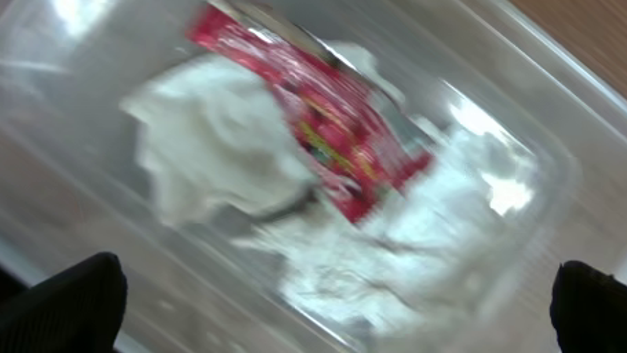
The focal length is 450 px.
- find the forward offset of the red wrapper from the fingertips along the gripper's pointing direction
In cm, please. No need to be exact.
- around 14 cm
